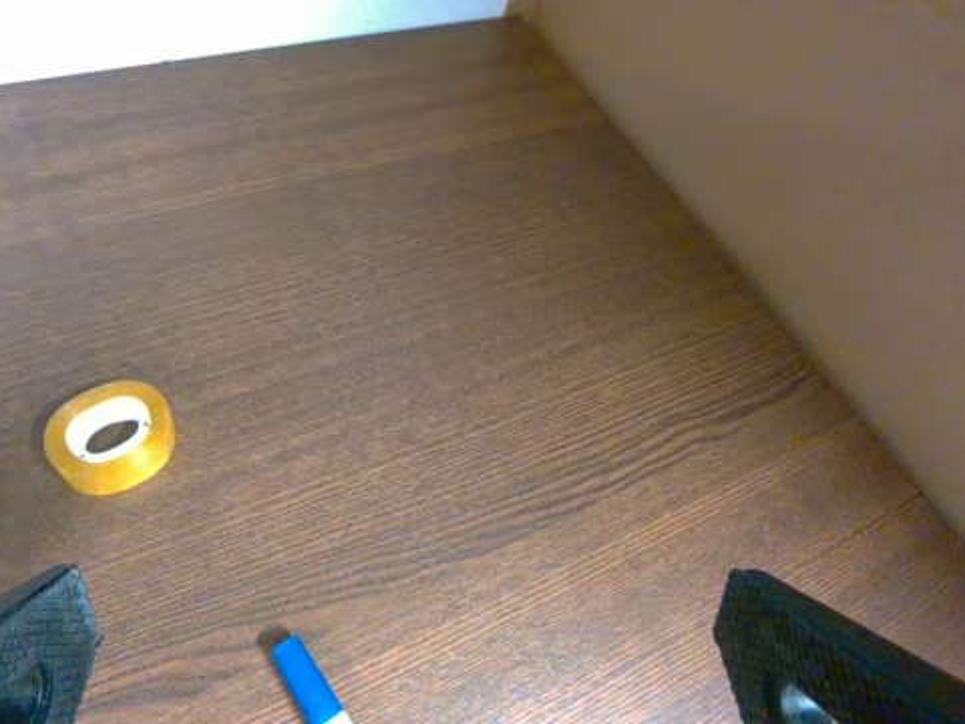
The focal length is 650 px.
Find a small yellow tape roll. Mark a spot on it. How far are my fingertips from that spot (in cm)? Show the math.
Where the fingertips would meet: at (408, 599), depth ≈ 9.5 cm
Small yellow tape roll: at (105, 471), depth ≈ 31.1 cm
Forward = object depth - fingertip depth = 31.1 - 9.5 = 21.6 cm
Right of the fingertips ≈ -14.6 cm
Down from the fingertips ≈ 1.9 cm
Distance = √(forward² + right² + down²) = √(21.6² + (-14.6)² + 1.9²) = 26.1 cm
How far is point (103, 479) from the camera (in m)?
0.313
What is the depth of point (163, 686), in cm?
28.1
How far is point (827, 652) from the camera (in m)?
0.071
